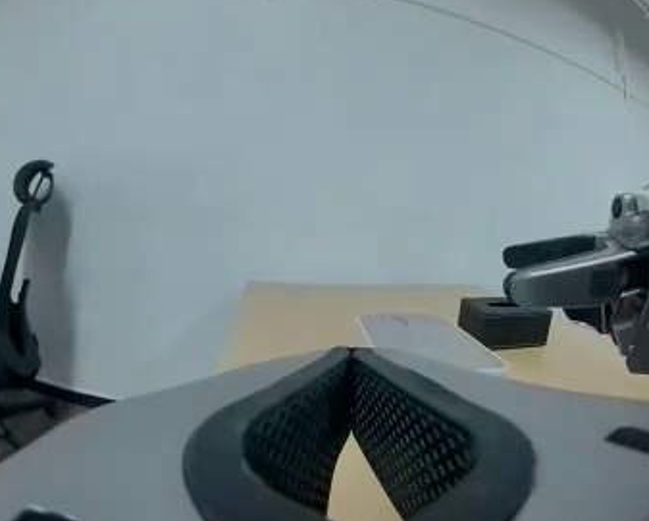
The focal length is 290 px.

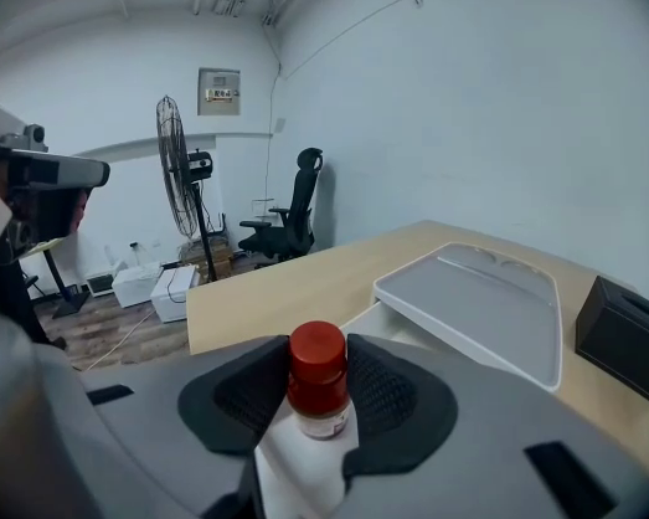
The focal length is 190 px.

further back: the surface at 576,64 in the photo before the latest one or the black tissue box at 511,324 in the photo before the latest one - the surface at 576,64 in the photo before the latest one
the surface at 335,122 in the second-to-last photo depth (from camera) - 1112 mm
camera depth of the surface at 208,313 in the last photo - 270 mm
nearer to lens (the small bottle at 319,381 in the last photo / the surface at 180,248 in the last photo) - the small bottle at 319,381 in the last photo
